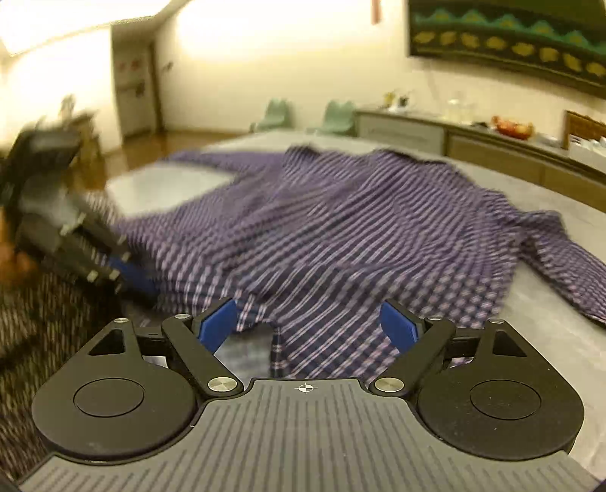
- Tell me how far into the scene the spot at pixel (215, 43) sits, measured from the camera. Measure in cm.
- 284.3 cm
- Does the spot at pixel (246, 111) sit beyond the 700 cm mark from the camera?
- no
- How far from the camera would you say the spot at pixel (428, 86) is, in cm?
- 156.1 cm
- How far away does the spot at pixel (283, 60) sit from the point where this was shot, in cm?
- 230.0 cm
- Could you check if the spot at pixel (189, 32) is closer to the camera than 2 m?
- no
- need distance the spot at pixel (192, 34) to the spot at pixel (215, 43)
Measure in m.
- 0.796 m
